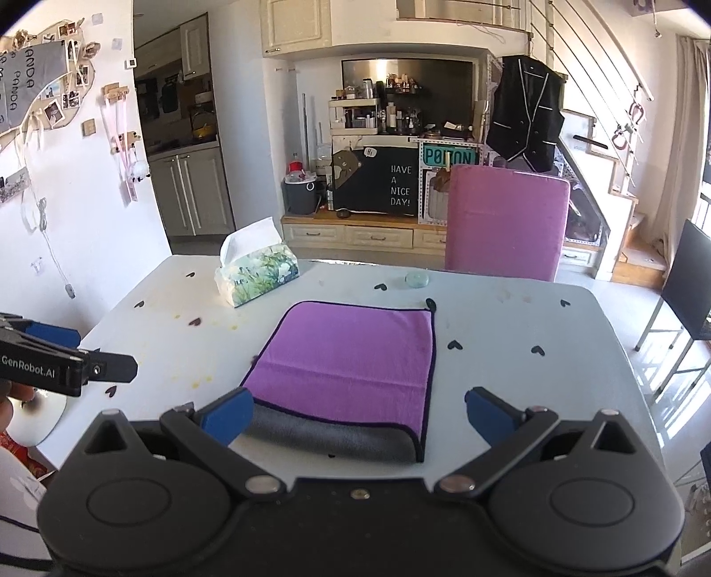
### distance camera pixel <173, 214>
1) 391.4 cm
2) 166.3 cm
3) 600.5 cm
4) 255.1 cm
4

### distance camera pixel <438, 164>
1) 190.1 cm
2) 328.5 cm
1

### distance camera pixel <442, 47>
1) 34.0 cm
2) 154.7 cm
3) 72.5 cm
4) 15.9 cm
2

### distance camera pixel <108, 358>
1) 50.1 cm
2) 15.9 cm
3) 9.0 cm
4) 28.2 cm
2

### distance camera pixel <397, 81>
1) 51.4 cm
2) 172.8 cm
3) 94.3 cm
2

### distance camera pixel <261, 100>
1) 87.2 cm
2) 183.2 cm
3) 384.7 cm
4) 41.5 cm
2

